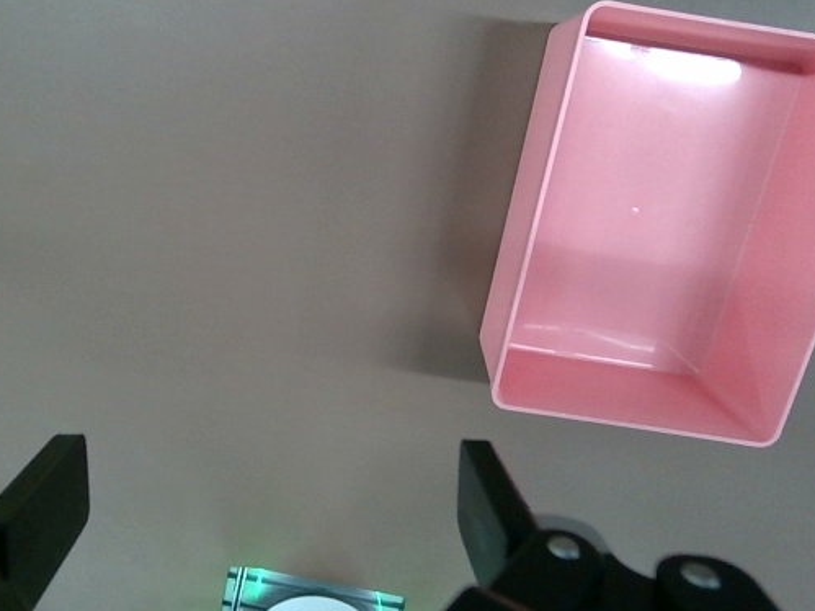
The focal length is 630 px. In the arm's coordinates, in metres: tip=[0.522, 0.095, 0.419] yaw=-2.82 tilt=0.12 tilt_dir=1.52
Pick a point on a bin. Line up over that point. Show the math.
Bin: pixel (516, 270)
Where the gripper would land: (324, 182)
Error right in the image: about 0.155 m
Error up in the image: about -0.057 m
Image right, in the arm's axes = (cos(yaw), sin(yaw)) = (cos(-2.82), sin(-2.82)) = (-0.949, -0.316)
Image up, in the arm's axes = (-sin(yaw), cos(yaw)) = (0.316, -0.949)
Move = error right * image right + error up * image up = 0.155 * (-0.949, -0.316) + (-0.057) * (0.316, -0.949) = (-0.165, 0.005) m
New position = tip + move = (0.522, 0.095) + (-0.165, 0.005) = (0.357, 0.100) m
Distance to move = sqrt((-0.165)^2 + 0.005^2) = 0.165 m
Lined up already (within 0.02 m)? 0.165 >= 0.02, so no
